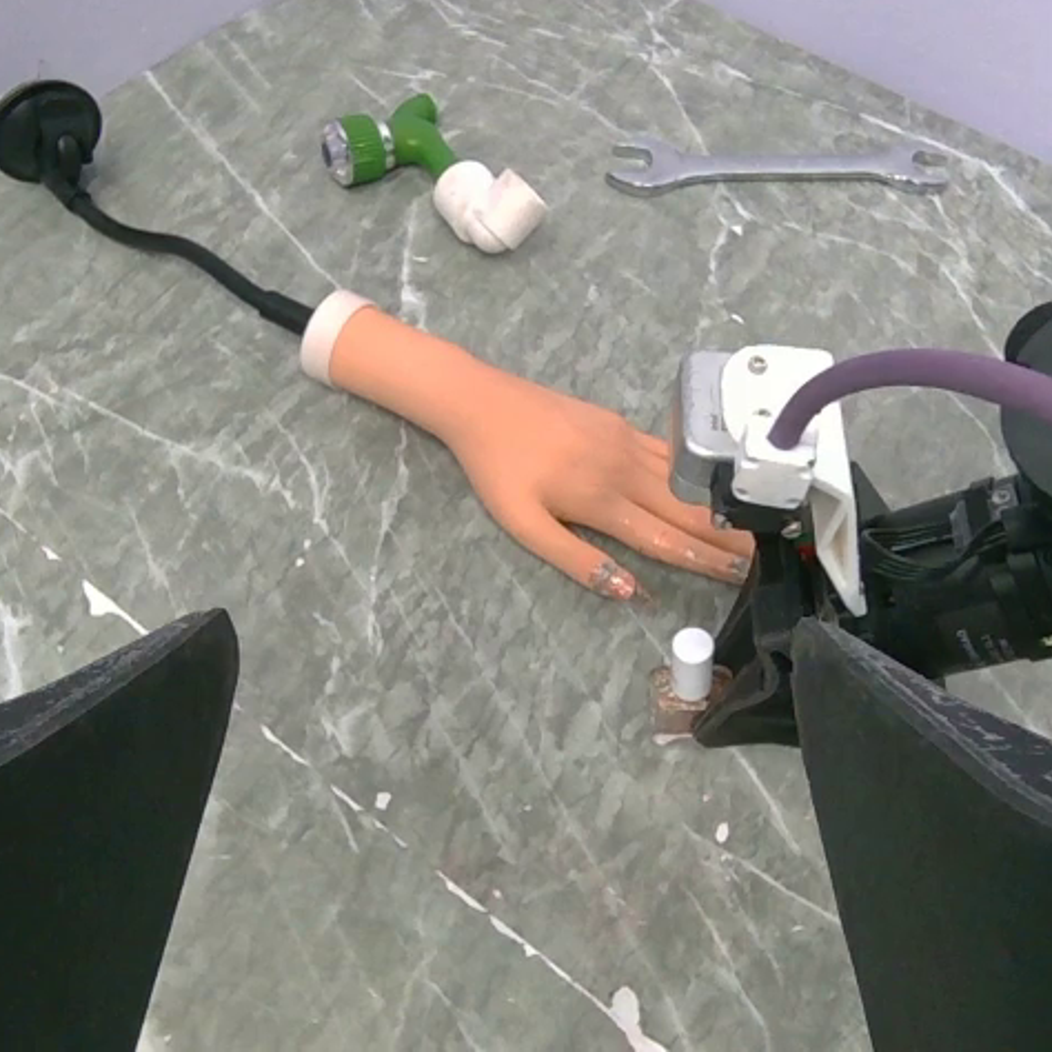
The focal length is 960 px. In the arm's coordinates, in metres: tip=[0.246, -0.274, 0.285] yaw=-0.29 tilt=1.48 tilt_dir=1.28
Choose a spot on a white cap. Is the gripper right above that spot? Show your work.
White cap: at (695, 642)
Spot straight below the gripper: (498, 955)
Error right in the image ≈ 0.069 m
Error up in the image ≈ 0.097 m
Image right, in the arm's axes = (cos(yaw), sin(yaw)) = (cos(-0.29), sin(-0.29)) = (0.958, -0.286)
Image up, in the arm's axes = (-sin(yaw), cos(yaw)) = (0.286, 0.958)
Move = error right · image right + error up · image up = 0.069 · (0.958, -0.286) + 0.097 · (0.286, 0.958) = (0.094, 0.073) m
New position = tip + move = (0.246, -0.274) + (0.094, 0.073) = (0.340, -0.201) m
Length of the move = √(0.094² + 0.073²) = 0.119 m
Lined up (within 0.02 m)? 0.119 ≥ 0.02, so no
